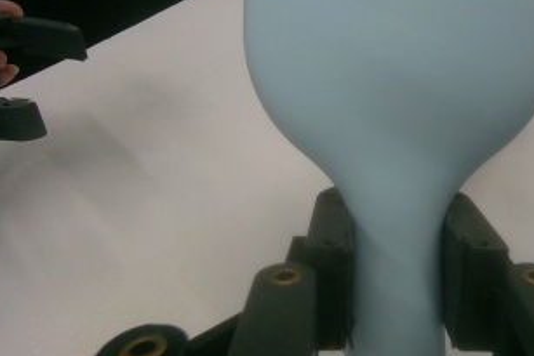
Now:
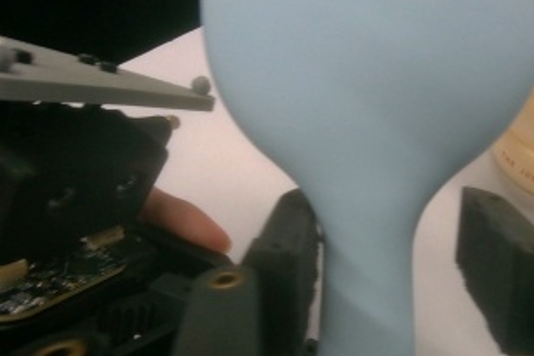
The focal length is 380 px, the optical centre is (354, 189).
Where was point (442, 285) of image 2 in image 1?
hidden
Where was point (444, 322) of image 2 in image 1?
hidden
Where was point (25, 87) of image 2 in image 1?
moved
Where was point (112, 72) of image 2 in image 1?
moved
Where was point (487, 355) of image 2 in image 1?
hidden
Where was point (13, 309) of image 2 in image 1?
out of view
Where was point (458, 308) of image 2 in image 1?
hidden
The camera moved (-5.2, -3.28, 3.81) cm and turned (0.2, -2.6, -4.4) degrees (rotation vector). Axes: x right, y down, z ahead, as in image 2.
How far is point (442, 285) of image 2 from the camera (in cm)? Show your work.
In image 1: hidden, so can't triangulate
Estimated depth ≈ 20.5 cm
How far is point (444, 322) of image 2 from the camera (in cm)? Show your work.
In image 1: hidden, so can't triangulate
Estimated depth ≈ 19.2 cm
